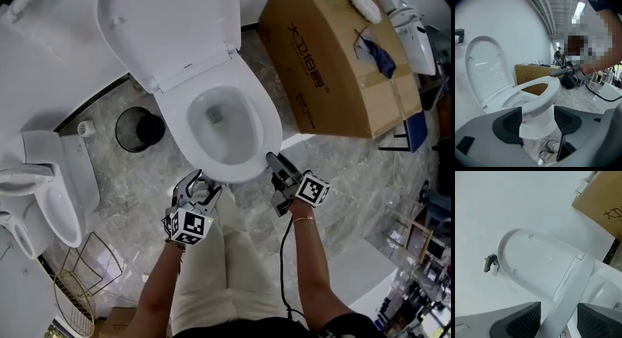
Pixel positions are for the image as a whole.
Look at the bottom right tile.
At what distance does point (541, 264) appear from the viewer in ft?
1.833

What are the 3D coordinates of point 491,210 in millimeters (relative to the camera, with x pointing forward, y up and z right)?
(760, 402, -451)

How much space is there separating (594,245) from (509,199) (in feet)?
2.916

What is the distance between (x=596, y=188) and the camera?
1.015 ft

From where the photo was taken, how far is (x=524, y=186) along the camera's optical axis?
2.264 feet

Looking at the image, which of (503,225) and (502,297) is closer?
(503,225)

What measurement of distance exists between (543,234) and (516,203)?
44.5cm

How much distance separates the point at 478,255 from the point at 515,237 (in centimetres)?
53.7

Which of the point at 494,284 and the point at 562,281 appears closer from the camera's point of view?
the point at 562,281

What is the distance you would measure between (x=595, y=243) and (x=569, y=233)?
11.16 inches

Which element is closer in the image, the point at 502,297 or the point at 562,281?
the point at 562,281

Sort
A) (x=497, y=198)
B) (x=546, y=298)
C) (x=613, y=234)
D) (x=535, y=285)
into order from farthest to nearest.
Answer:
(x=497, y=198), (x=613, y=234), (x=535, y=285), (x=546, y=298)

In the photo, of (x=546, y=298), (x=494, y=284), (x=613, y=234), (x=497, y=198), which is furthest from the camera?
(x=494, y=284)

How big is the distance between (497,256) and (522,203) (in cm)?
52.8

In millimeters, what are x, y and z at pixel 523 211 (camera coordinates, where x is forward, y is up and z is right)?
(733, 371, -139)

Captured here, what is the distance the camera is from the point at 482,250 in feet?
2.745

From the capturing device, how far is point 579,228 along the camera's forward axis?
2.319 ft

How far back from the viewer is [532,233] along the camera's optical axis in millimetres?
550

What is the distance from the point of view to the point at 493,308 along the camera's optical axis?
0.970m

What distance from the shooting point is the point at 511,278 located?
0.572 meters

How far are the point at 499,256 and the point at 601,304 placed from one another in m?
0.711

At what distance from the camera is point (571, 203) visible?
674mm

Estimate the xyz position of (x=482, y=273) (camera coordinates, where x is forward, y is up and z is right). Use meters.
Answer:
(0.884, -0.184, -0.603)
